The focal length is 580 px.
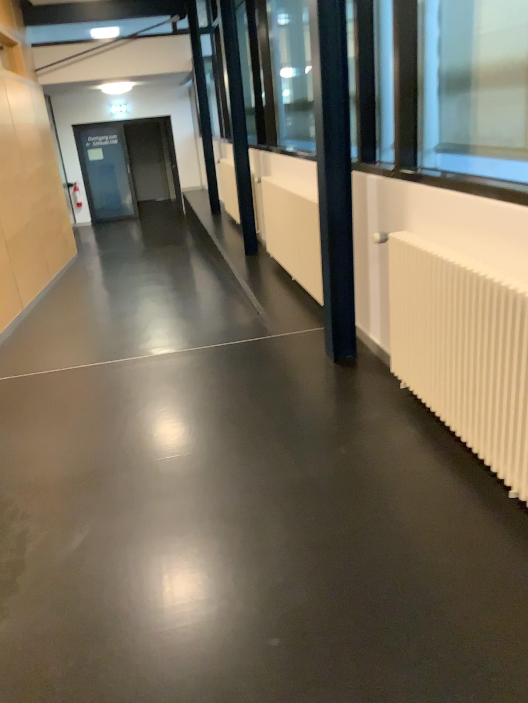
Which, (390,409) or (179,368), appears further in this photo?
(179,368)

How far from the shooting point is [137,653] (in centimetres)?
170

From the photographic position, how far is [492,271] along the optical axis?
6.74 ft

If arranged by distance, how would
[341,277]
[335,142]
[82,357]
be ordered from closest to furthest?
[335,142], [341,277], [82,357]

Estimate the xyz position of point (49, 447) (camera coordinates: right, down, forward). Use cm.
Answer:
(-104, 51, 284)

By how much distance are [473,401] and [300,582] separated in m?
1.00

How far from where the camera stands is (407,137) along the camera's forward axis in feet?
9.43

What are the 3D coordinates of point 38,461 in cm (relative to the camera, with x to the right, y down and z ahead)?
(-105, 55, 273)

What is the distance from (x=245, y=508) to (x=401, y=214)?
166cm

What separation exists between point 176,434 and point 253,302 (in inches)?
76.2

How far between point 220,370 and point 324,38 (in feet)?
6.21

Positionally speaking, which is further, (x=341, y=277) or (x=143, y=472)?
(x=341, y=277)

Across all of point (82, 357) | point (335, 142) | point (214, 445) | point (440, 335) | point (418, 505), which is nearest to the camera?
point (418, 505)

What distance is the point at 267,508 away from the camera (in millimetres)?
2268

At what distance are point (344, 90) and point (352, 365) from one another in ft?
4.98

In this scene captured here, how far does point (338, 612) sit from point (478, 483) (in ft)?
2.76

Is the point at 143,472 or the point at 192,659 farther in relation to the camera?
the point at 143,472

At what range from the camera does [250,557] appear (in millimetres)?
2016

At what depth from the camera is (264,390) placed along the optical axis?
10.6 feet

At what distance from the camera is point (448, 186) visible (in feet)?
8.08

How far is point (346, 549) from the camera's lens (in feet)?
6.59

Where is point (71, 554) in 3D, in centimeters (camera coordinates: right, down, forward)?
(-69, 76, 211)

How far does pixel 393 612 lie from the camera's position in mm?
1742
